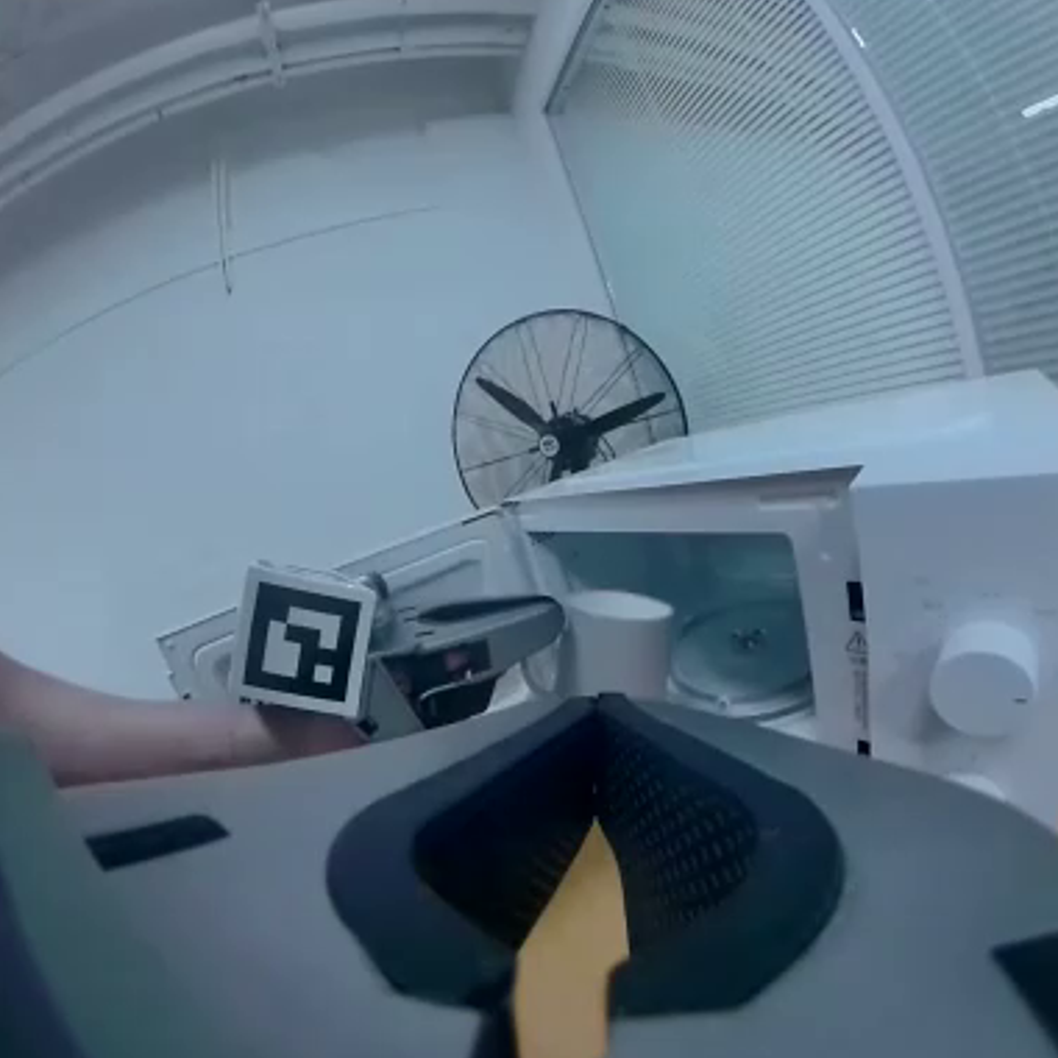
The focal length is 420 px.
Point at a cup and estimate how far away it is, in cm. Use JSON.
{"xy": [613, 638], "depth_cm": 26.8}
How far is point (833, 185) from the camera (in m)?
0.62
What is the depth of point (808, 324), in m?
0.80
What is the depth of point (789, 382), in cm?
89.6
